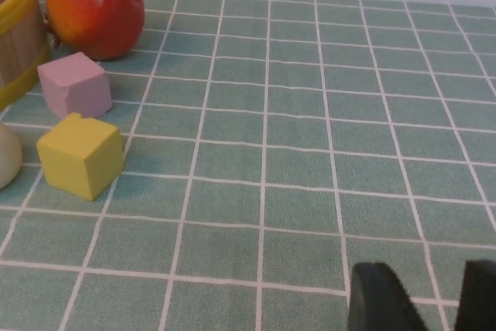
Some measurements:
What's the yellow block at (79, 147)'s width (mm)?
53 mm
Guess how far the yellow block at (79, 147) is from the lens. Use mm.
291 mm
